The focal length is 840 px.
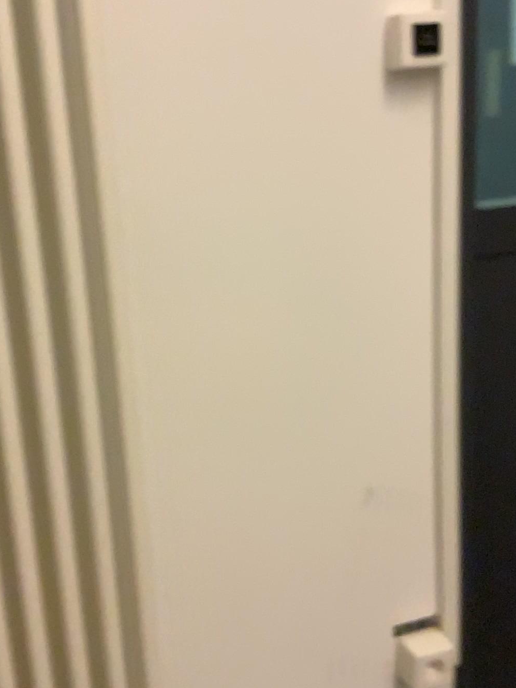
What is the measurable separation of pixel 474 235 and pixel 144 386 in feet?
1.90

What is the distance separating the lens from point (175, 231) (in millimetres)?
1102

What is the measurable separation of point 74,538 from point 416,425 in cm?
53

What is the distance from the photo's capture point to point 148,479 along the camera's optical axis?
3.84ft

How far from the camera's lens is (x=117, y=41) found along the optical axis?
1.02 metres

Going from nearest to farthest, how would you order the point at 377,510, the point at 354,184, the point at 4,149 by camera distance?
the point at 4,149, the point at 354,184, the point at 377,510

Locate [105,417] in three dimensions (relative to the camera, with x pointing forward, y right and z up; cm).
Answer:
(107, -19, -9)

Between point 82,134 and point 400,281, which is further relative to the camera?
point 400,281

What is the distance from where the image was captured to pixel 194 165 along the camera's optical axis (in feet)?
3.58

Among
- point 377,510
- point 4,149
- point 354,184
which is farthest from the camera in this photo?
point 377,510

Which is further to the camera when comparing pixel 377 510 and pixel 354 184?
pixel 377 510

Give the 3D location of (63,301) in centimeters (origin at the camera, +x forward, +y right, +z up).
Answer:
(103, -24, 5)

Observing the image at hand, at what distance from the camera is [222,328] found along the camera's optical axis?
1157 mm

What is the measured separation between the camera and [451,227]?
1.27 metres

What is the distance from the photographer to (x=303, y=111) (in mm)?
1124

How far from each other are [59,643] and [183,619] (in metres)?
0.20

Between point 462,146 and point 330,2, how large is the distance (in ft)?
1.01

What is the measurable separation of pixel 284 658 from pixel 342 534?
22 cm

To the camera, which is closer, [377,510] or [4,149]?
[4,149]

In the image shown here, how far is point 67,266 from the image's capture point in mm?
999

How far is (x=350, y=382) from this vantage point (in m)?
1.25

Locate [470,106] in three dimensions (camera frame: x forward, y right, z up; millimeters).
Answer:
(1276, 323, 360)

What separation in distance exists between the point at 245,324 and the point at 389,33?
0.44m
